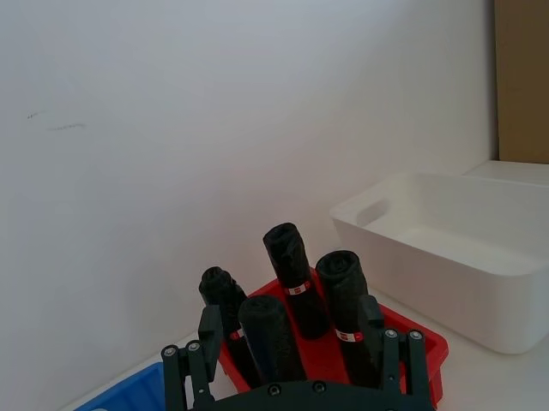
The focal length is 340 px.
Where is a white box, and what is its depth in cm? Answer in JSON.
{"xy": [455, 246], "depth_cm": 54.6}
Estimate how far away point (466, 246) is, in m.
0.537
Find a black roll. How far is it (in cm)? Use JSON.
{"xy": [283, 241], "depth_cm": 39.4}
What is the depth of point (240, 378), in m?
0.342
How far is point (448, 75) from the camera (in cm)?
71.1
